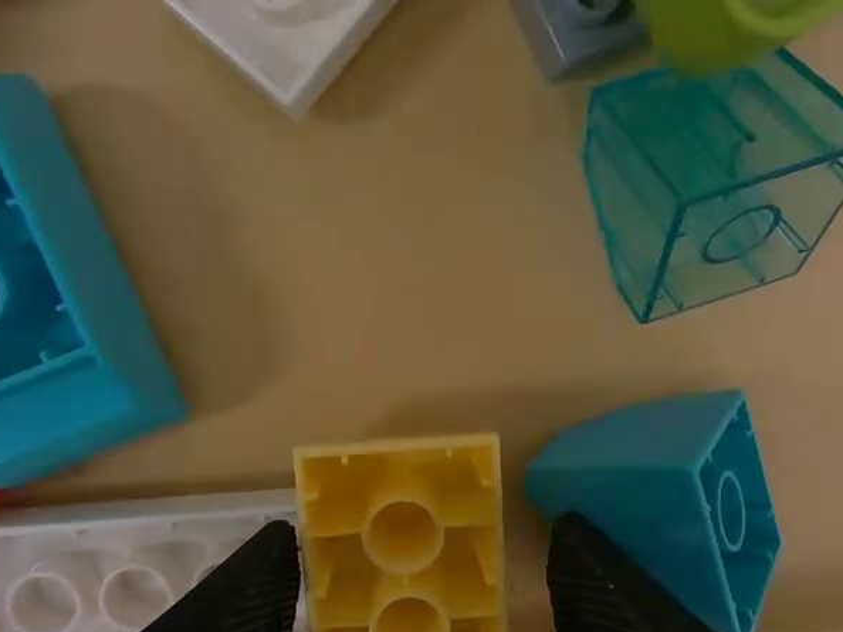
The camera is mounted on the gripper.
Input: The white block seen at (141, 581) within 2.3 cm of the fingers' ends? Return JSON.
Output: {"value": false}
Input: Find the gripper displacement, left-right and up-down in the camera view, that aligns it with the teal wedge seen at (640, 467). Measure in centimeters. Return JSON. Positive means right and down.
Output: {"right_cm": 3.1, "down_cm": -2.2}
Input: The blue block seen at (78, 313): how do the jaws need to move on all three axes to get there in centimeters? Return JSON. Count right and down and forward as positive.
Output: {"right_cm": -5.2, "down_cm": -4.1, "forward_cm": 0.6}
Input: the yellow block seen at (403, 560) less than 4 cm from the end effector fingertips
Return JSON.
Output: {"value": true}
